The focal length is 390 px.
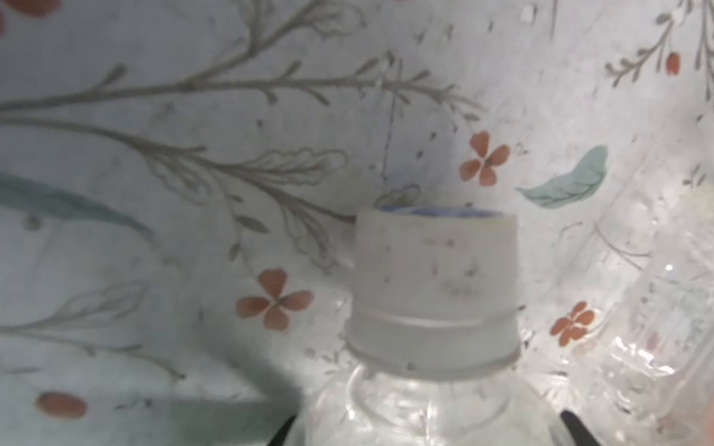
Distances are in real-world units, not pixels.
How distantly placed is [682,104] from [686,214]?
37mm

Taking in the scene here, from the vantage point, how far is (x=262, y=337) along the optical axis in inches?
3.58

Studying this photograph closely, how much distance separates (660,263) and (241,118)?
0.132 meters

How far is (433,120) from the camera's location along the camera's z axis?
8.0 centimetres

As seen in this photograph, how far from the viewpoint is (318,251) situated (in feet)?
0.281

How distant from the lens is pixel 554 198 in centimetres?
9.5

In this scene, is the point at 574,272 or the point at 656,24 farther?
the point at 574,272

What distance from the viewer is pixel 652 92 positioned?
0.290 ft

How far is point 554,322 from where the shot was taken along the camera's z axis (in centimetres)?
11.4

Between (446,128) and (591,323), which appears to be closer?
(446,128)

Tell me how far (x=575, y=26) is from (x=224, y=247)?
0.282ft

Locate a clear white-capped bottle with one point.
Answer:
[433,289]

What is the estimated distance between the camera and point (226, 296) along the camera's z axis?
8.5 cm

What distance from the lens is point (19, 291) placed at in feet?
0.252

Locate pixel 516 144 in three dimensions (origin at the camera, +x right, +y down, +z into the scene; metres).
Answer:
(0.038, -0.017, 0.086)

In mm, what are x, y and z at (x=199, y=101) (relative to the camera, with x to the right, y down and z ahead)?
(-25, -19, 70)

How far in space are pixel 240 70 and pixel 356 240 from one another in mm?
38

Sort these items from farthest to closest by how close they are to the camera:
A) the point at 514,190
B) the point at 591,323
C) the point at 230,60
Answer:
the point at 591,323, the point at 514,190, the point at 230,60
